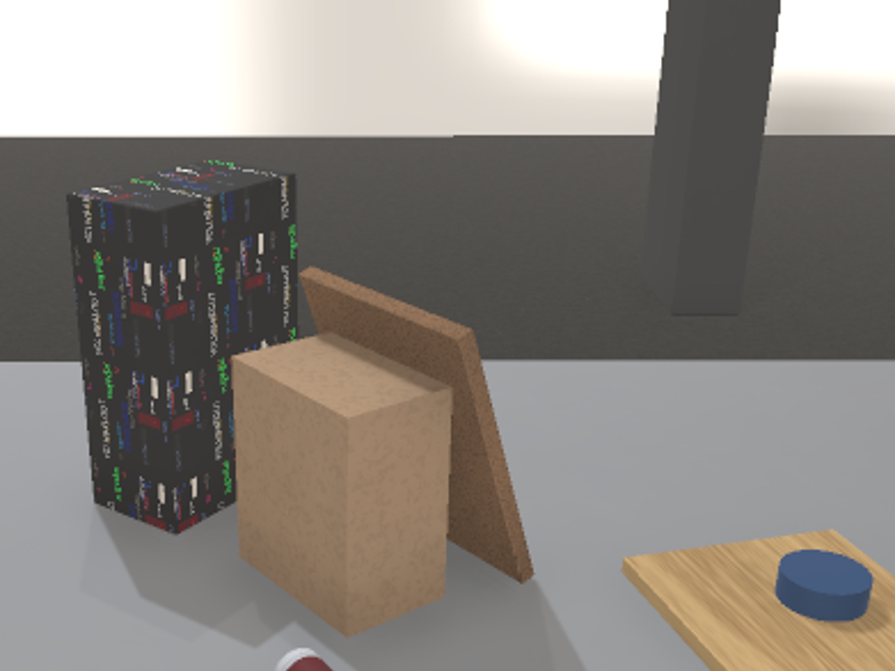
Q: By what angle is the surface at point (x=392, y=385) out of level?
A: 0°
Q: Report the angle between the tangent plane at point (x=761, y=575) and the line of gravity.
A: 90°
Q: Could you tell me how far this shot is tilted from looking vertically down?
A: 71°
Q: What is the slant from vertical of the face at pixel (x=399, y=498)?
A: 0°
